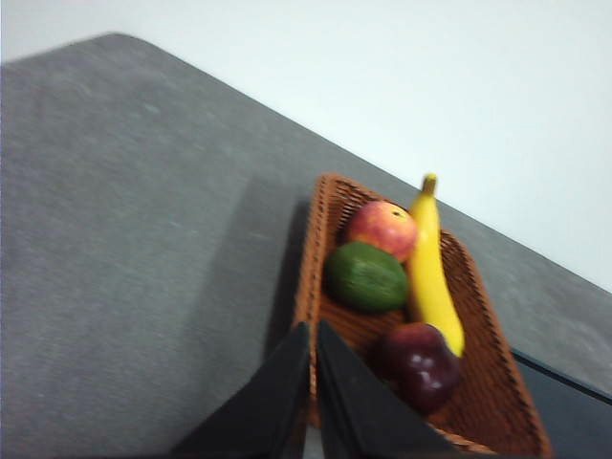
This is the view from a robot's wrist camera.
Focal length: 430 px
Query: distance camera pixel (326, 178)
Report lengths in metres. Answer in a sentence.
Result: The depth of pixel (326, 178) is 0.453 metres.
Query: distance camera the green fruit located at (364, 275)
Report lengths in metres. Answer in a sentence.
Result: The depth of the green fruit located at (364, 275) is 0.361 metres.
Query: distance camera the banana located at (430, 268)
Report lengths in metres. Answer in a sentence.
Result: The depth of the banana located at (430, 268) is 0.431 metres.
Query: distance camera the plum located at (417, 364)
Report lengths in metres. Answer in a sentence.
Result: The depth of the plum located at (417, 364) is 0.293 metres.
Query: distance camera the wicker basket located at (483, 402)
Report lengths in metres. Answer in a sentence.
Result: The depth of the wicker basket located at (483, 402) is 0.340 metres.
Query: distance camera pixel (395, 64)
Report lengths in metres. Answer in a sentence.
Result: The depth of pixel (395, 64) is 0.671 metres.
